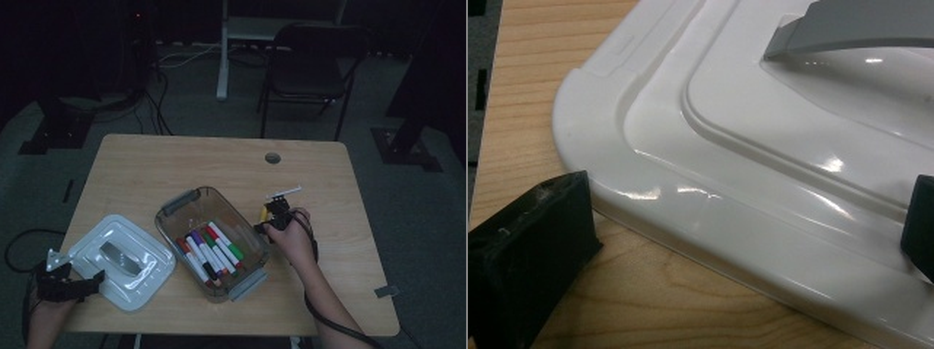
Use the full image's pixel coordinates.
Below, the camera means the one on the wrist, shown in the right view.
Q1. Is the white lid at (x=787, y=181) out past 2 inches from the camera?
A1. yes

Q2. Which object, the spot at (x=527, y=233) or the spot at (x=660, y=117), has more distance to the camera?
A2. spot at (x=660, y=117)

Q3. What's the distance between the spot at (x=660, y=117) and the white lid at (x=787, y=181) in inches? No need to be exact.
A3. 2

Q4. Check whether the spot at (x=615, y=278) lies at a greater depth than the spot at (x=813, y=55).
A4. no

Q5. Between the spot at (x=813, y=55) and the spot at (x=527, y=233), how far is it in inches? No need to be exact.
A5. 5

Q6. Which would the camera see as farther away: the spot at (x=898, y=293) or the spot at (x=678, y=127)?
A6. spot at (x=678, y=127)

